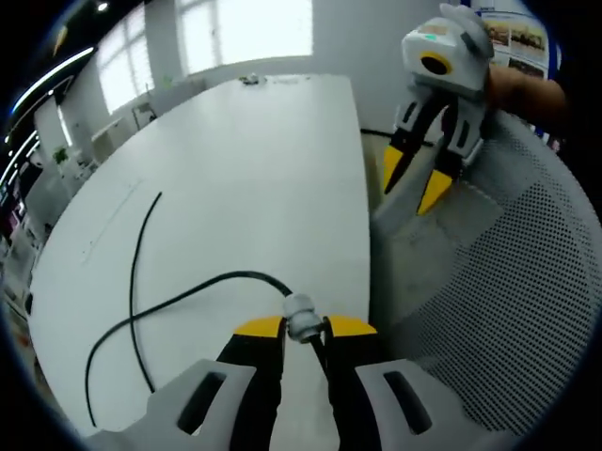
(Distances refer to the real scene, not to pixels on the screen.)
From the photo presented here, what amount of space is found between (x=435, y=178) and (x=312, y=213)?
19.4 cm

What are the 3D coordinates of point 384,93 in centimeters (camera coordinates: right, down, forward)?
(87.4, -144.3, 166.6)

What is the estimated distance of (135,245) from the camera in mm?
272

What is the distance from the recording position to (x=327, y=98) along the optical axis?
768 mm

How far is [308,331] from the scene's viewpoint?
0.354 ft

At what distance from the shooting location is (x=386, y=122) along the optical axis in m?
1.930

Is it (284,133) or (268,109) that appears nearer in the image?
(284,133)

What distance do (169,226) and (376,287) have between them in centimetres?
35.1

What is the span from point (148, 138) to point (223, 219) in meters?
0.766

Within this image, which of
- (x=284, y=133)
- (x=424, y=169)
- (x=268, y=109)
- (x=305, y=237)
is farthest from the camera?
(x=268, y=109)

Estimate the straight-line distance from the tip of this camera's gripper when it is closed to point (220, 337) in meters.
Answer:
0.145

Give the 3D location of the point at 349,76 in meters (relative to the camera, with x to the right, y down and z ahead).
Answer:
(0.484, -1.580, 1.610)

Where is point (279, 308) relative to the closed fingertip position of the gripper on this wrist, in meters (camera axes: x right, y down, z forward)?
(-0.031, 0.037, 0.102)

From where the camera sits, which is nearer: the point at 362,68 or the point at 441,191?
the point at 441,191

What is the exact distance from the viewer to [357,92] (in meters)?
1.732

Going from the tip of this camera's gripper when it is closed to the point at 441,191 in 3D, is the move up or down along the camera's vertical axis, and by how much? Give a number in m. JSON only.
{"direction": "up", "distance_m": 0.091}

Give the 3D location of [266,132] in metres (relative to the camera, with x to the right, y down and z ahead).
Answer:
(-0.102, -0.263, 0.506)

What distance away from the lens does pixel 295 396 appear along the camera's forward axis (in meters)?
0.151

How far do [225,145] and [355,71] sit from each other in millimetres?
1915

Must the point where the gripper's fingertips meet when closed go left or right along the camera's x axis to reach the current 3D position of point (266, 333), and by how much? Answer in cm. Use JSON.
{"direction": "left", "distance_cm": 2.1}

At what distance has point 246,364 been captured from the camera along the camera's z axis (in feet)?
0.197

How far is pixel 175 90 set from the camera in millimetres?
1020

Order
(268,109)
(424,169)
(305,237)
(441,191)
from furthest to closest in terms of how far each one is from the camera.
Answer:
(268,109), (305,237), (424,169), (441,191)

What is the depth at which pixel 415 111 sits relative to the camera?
0.154 meters

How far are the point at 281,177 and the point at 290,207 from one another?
0.084 metres

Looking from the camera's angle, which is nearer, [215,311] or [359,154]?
[215,311]

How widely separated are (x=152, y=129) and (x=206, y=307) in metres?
1.037
